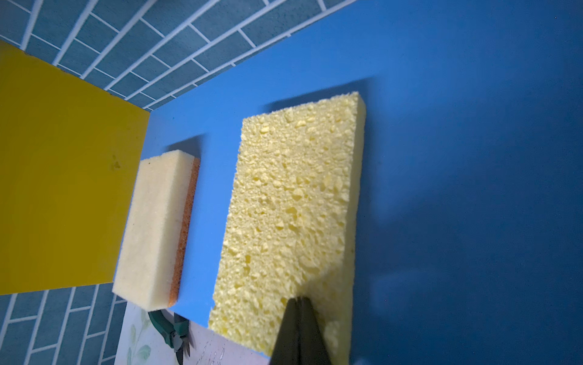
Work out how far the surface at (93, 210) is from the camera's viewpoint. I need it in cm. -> 22.3
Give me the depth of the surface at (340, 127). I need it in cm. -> 10.0
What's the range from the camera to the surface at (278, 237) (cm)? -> 10.4
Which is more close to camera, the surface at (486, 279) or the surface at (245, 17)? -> surface at (486, 279)
